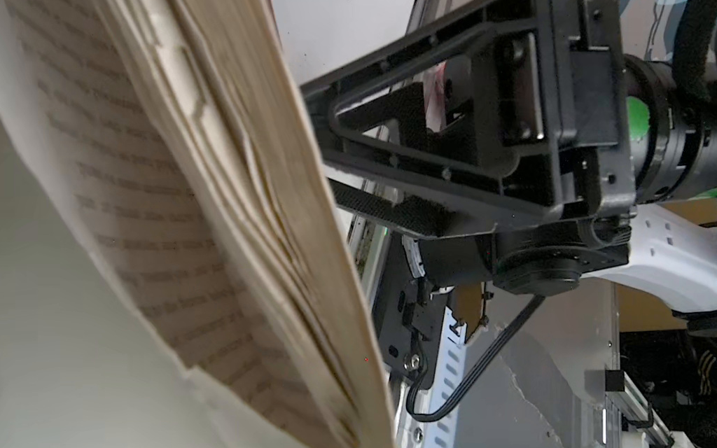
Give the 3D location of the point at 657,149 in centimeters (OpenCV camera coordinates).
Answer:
(11.0, -2.5, 17.2)

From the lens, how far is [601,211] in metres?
0.142

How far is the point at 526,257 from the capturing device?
0.910 ft

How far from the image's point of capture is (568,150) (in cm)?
14.4

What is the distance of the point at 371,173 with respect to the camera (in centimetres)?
13.5

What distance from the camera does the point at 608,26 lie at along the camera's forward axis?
0.143 metres

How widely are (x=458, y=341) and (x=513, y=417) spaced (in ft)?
0.359

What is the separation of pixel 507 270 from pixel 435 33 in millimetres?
191

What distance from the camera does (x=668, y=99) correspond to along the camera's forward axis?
0.176 meters

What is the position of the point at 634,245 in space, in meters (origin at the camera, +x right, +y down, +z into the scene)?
(0.175, 0.013, 0.294)

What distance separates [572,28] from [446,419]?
0.993 feet

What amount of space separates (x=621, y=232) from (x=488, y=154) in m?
0.175

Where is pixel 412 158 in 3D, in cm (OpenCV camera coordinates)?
(1.5, -1.7, 13.5)

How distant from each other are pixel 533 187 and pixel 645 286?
0.260m

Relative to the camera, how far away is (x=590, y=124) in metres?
0.139

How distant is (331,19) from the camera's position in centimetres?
35.7

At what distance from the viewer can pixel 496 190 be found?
13.1 cm
